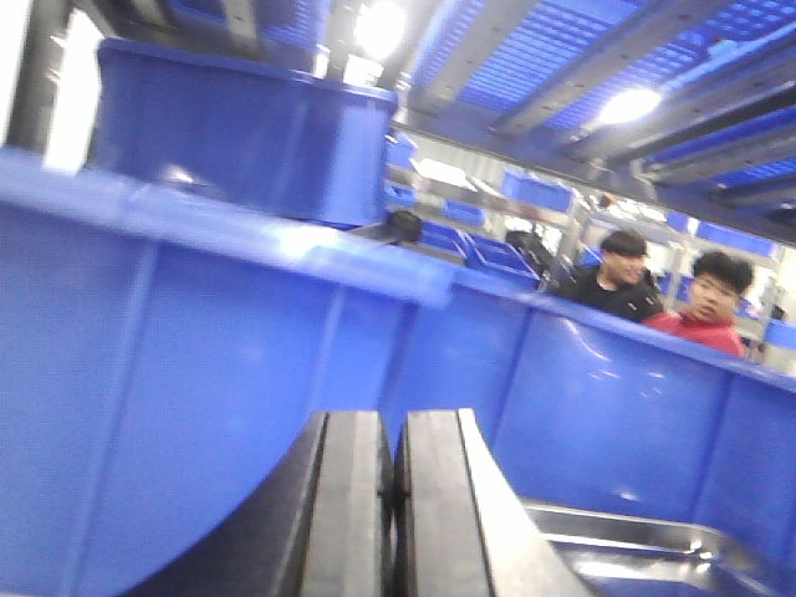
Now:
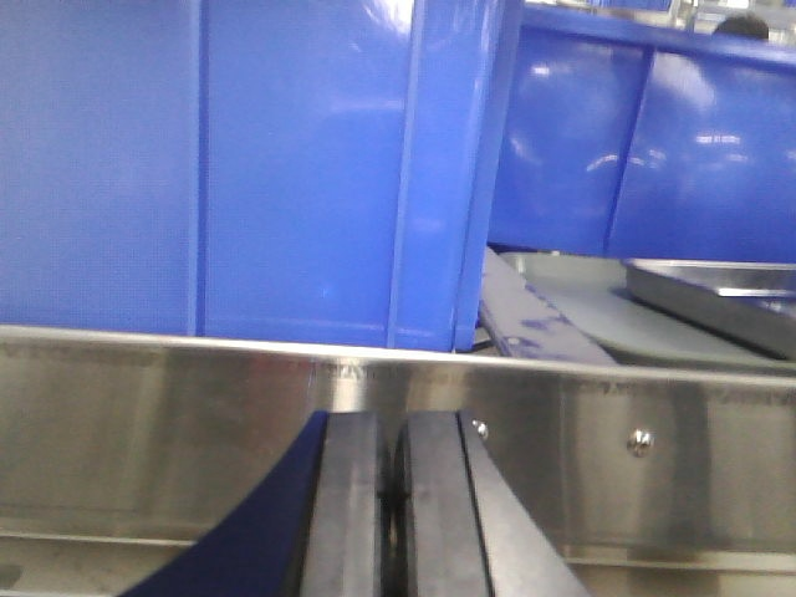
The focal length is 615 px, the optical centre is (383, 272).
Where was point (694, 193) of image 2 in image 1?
[562, 435]
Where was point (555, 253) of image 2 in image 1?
hidden
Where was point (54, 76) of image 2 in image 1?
out of view
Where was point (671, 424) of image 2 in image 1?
out of view
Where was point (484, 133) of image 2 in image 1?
hidden
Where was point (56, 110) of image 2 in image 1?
out of view
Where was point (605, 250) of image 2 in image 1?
hidden
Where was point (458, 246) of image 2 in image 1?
hidden
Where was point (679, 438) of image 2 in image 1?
out of view
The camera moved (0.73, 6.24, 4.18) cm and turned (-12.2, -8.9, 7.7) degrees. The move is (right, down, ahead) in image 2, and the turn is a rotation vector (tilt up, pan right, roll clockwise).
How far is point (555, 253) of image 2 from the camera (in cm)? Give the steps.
In image 1: hidden, so can't triangulate
Depth by eye ≈ 50.4 cm
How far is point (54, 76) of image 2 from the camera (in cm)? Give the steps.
In image 1: out of view, so can't triangulate
Depth by eye ≈ 19.8 cm
